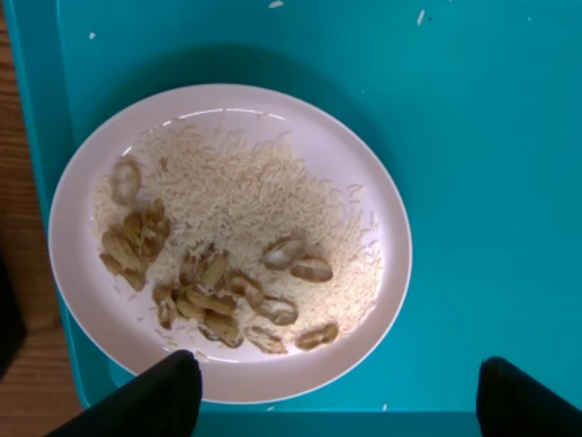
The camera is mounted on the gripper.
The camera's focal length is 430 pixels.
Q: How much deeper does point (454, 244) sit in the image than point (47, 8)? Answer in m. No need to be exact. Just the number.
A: 0.04
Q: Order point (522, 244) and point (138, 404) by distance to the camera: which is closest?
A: point (138, 404)
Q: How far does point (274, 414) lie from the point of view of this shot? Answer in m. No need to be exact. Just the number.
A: 0.30
